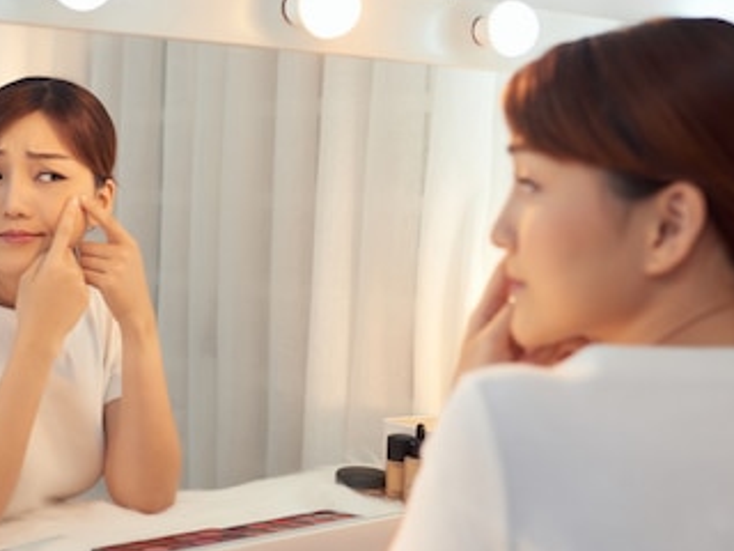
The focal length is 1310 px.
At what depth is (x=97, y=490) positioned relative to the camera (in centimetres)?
142

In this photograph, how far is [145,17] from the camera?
4.63 ft

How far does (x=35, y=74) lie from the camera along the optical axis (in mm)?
1341

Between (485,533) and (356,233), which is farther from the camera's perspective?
(356,233)

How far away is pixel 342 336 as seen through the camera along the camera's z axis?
1646 mm

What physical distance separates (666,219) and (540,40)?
0.97 metres

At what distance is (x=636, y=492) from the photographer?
0.79 meters

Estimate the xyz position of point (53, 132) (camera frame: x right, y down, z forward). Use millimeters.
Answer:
(-323, -148, 1345)

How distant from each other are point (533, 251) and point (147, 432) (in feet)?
2.21

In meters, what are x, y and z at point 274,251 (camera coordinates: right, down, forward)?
(-0.11, -0.03, 1.57)

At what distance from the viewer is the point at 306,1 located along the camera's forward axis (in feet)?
4.99

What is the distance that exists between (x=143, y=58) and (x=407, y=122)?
0.40 m

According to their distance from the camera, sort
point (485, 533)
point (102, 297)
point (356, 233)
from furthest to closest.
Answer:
point (356, 233) > point (102, 297) > point (485, 533)

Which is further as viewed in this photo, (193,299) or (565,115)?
(193,299)

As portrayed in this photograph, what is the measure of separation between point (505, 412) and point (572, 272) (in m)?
0.14

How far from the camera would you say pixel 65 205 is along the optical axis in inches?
53.3

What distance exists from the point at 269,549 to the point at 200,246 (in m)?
0.36

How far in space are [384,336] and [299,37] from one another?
0.40m

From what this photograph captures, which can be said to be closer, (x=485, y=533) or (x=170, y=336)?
(x=485, y=533)

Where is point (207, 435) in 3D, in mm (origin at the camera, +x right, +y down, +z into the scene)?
(-182, 182, 1501)

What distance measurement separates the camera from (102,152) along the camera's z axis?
1381 mm

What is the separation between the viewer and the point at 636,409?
802 mm

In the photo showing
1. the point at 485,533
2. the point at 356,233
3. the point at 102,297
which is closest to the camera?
the point at 485,533
